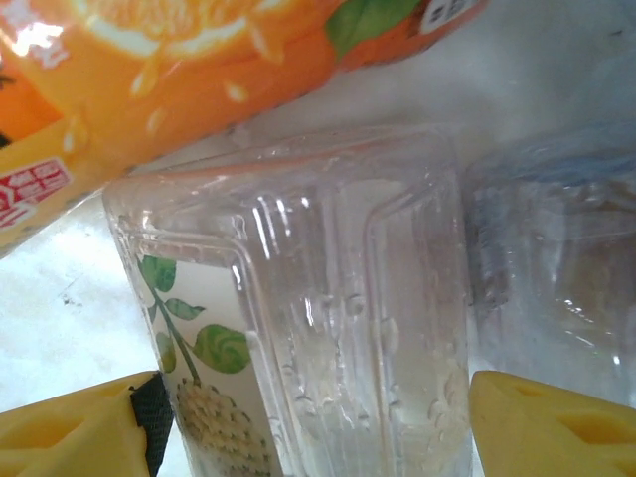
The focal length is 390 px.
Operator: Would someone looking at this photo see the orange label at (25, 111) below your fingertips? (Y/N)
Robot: N
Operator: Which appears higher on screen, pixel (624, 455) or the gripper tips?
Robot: the gripper tips
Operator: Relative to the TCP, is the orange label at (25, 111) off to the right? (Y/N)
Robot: N
